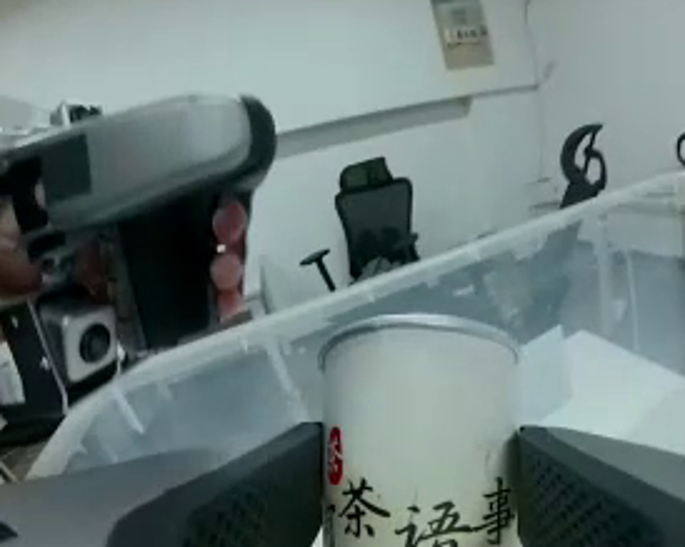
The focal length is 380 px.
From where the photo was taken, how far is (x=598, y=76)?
201.7 cm

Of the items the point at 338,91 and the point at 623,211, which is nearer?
the point at 623,211

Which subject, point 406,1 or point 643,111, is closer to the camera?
point 643,111

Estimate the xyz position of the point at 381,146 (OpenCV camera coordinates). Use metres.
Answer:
(0.242, -0.852, 2.432)

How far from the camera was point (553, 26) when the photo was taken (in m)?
2.188

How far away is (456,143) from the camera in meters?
2.540

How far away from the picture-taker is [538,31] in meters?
2.350

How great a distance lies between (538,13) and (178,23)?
8.479 ft

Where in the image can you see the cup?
[423,488]

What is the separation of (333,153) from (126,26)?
150.5 centimetres

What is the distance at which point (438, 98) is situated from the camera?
7.883ft

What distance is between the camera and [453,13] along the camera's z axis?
2256mm

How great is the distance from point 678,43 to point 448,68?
152.9 centimetres

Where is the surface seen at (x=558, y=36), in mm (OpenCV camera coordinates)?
(1565, -1788, 2188)

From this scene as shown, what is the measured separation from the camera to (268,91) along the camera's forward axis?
2.176 metres

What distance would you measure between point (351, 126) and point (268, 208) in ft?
2.461

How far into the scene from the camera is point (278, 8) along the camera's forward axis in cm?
204.4

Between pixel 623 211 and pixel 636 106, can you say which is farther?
pixel 636 106
